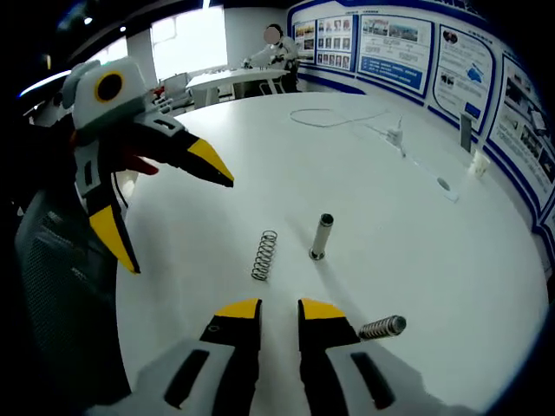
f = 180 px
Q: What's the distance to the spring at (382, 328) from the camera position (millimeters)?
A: roughly 96 mm
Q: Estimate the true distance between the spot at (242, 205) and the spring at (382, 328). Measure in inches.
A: roughly 8.0 in
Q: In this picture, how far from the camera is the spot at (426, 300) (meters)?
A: roughly 0.137 m
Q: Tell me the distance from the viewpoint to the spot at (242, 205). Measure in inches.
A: roughly 9.1 in
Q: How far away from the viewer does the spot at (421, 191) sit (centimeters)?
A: roughly 25.4 cm
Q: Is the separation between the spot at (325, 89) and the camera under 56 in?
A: no
